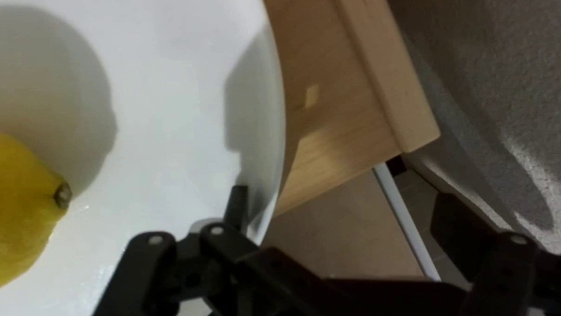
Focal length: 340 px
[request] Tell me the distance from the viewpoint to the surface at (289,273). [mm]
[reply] 89 millimetres.
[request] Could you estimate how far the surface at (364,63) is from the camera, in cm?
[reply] That's 14.6 centimetres.
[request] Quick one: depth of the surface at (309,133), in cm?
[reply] Maybe 15.7 centimetres.
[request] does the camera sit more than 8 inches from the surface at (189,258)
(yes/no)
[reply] No
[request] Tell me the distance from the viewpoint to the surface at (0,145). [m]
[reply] Estimated at 0.140 metres.
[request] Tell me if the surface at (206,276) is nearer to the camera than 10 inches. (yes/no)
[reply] Yes
